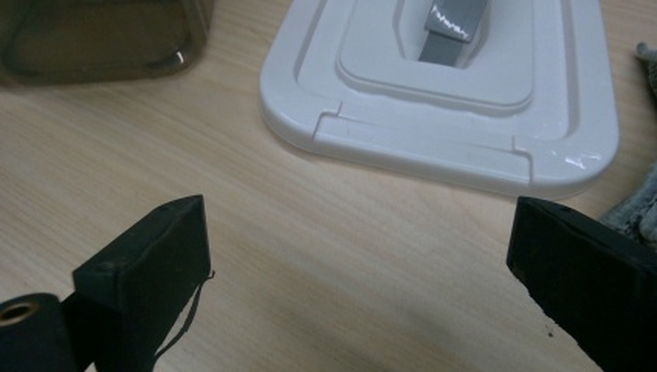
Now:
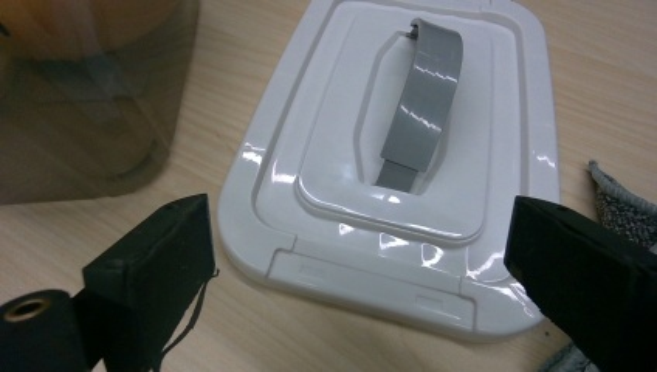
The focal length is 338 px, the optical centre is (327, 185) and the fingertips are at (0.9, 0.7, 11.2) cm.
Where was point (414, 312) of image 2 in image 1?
[466, 169]
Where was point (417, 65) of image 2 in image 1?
out of view
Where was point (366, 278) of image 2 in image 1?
[414, 138]
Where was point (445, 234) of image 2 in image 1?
[494, 101]
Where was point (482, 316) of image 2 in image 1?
[539, 170]
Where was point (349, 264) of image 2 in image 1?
[396, 127]
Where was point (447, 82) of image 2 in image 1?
out of view
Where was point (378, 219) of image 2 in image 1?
[423, 89]
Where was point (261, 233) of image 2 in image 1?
[305, 99]
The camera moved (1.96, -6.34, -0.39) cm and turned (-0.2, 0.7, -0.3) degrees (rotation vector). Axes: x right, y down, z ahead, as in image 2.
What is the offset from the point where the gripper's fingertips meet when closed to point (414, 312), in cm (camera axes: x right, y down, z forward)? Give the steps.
Same point in image 1: (466, 169)
Lens distortion: small
Without the rotation = (466, 169) rotated by (0.2, -0.7, 0.3) degrees = (461, 169)
Parallax in y = 169 - 312 = -143 px
Pixels from centre = 169 - 185 = -16 px
Depth = (focal length * move down - pixels from centre * move ahead) / parallax = (338 * (-6.34) - (-16) * (-0.39)) / (-143) = (-2142.92 - 6.24) / (-143) = -2149.16 / (-143) = 15.0 cm
Right of the camera = (x - centre x) * depth / focal length = (414 - 327) * 15.0 / 338 = 3.9 cm
Down from the camera = (y - centre y) * depth / focal length = (312 - 185) * 15.0 / 338 = 5.6 cm
From the fingertips = (right, down, depth) - fingertips = (3.9, 5.6, 15.0) - (0.9, 0.7, 11.2) = (3.0, 4.9, 3.8) cm
Between the fingers? no
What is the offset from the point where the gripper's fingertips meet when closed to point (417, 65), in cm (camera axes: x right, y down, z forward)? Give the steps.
Same point in image 1: out of view, so can't triangulate
Depth by eye ~ 17.5 cm
Right of the camera = (x - centre x) * depth / focal length = (417 - 327) * 17.5 / 338 = 4.7 cm
Down from the camera = (y - centre y) * depth / focal length = (65 - 185) * 17.5 / 338 = -6.2 cm
From the fingertips = (right, down, depth) - fingertips = (4.7, -6.2, 17.5) - (0.9, 0.7, 11.2) = (3.8, -6.9, 6.3) cm
Between the fingers? no
